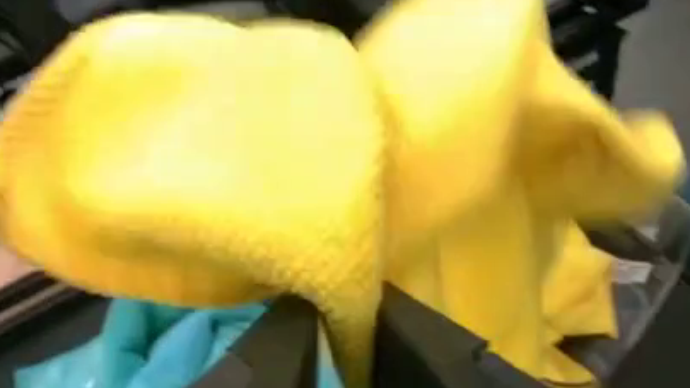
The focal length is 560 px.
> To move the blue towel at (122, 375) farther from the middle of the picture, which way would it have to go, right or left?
left
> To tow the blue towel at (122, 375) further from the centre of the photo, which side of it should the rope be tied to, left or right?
left
